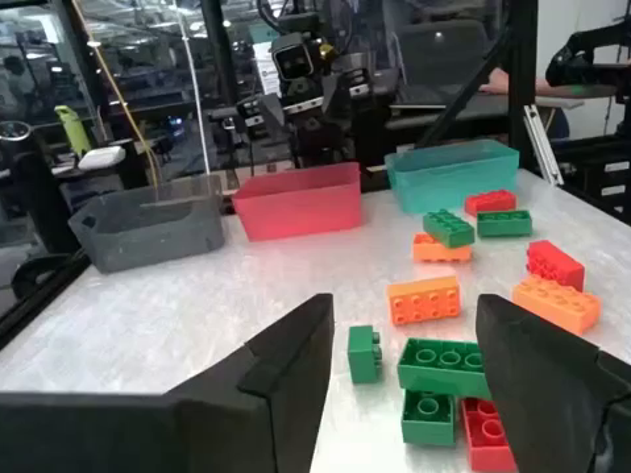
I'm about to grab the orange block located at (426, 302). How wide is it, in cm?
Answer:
3.7 cm
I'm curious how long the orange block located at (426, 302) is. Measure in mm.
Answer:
65 mm
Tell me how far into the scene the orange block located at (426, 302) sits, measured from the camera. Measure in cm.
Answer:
38.4 cm
